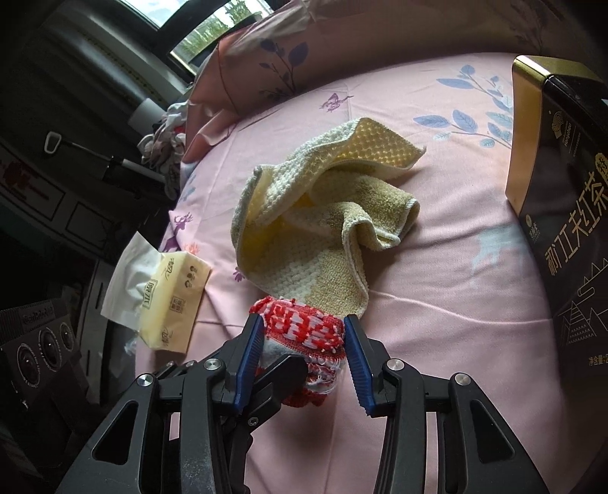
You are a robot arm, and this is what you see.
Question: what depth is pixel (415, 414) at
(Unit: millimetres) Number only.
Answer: 52

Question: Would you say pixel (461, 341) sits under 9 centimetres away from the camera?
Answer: Nope.

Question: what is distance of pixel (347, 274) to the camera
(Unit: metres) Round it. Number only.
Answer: 0.17

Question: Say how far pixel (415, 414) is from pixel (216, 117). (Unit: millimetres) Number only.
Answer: 592

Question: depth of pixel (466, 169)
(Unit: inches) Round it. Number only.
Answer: 6

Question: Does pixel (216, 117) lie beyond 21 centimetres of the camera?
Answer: Yep.

